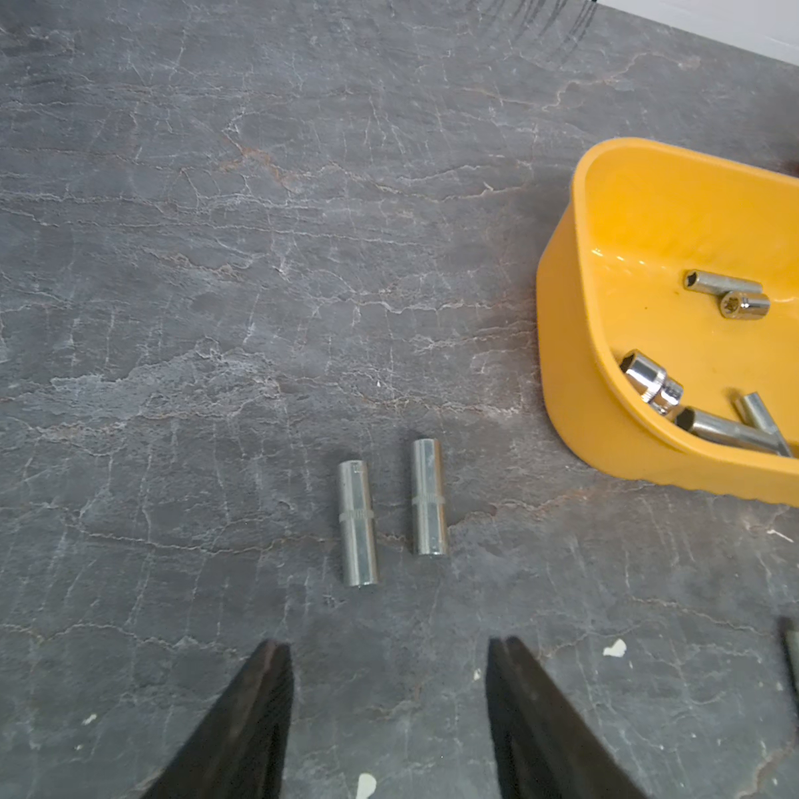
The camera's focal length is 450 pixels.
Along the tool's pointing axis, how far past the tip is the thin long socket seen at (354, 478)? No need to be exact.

95 millimetres

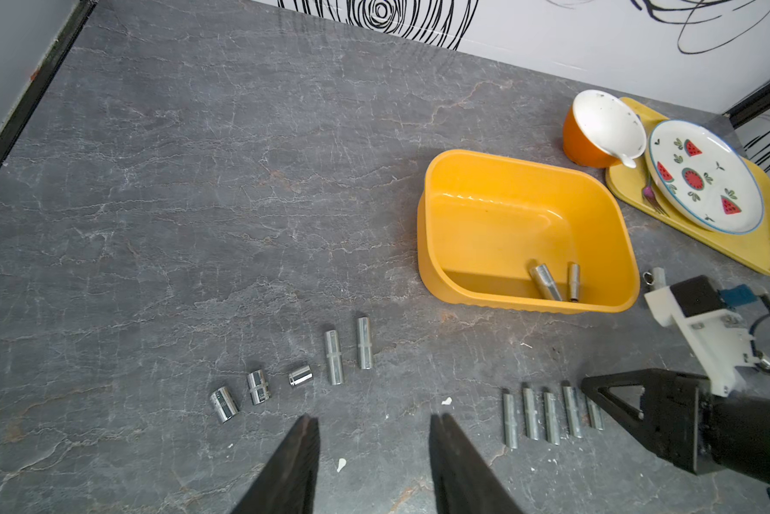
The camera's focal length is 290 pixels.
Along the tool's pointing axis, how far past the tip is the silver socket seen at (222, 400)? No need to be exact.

111 millimetres

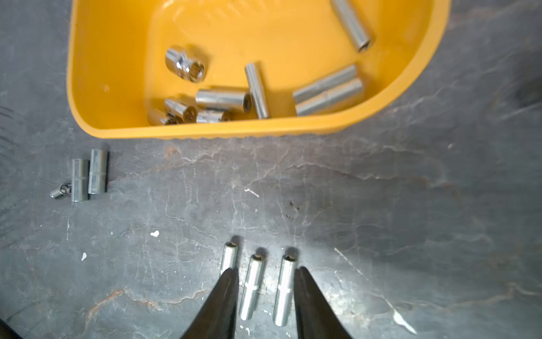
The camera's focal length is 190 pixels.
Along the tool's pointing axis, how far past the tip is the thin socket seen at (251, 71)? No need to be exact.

114 millimetres

